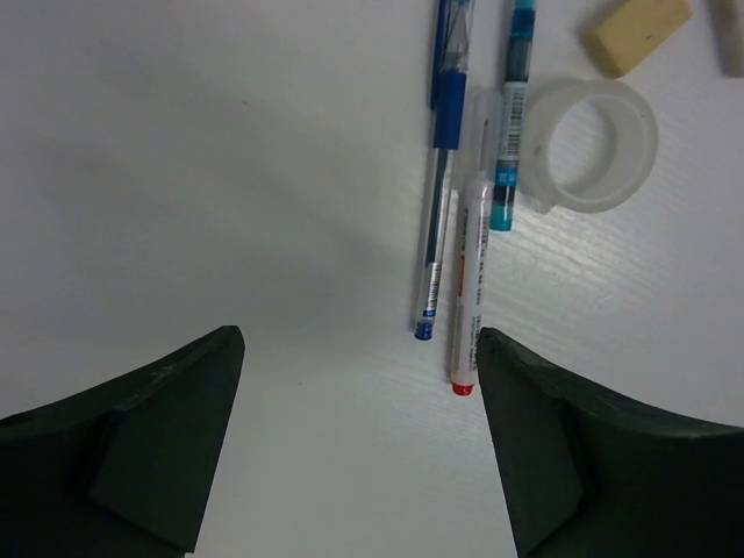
If the gripper swept sideways toward the beige eraser at x=642, y=23, which of its sides, left or right, would the gripper reach first, as seen from the camera? Answer: Left
Which image half, right or left, should the arm drop a lid in so it shares a side with the beige eraser at x=642, y=23? Answer: Right
